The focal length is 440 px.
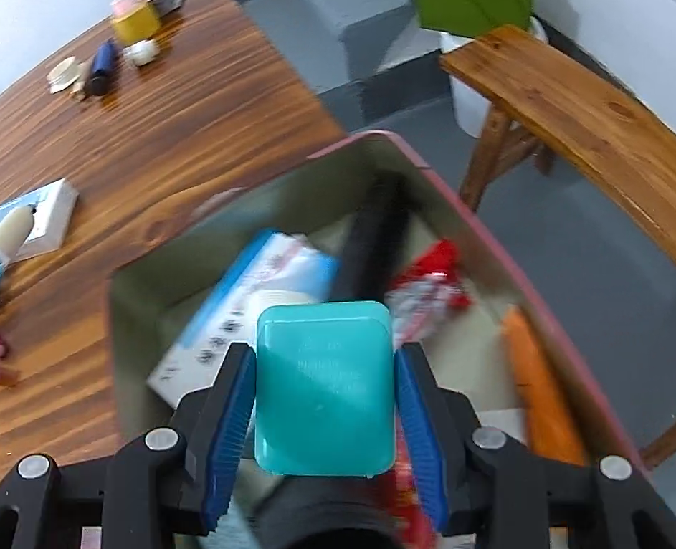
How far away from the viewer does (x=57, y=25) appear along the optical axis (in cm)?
140.6

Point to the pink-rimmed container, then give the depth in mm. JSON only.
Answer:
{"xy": [461, 228], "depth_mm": 195}

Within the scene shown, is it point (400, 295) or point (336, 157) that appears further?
point (336, 157)

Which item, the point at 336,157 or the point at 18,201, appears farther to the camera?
the point at 18,201

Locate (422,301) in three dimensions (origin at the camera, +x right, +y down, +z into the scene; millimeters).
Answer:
(40, 13, 205)

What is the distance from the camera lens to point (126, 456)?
0.072 metres

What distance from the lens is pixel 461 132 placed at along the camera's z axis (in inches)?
50.38

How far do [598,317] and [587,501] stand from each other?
3.369 ft

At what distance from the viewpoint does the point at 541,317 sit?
6.07 inches

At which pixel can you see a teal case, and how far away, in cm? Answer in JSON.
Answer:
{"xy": [322, 387], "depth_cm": 11.8}

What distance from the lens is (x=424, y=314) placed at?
0.204 metres

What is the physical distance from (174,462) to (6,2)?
2127mm

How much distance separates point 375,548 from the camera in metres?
0.135

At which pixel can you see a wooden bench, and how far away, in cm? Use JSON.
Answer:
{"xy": [662, 198], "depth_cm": 54.0}

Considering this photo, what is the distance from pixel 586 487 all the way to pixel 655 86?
44.99 inches

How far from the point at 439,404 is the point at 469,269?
0.451ft

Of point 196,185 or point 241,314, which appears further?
point 196,185

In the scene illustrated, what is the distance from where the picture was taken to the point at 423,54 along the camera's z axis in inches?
47.14

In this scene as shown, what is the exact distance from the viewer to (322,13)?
1146mm

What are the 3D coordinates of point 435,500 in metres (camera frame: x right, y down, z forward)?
(0.019, 0.043, 0.075)
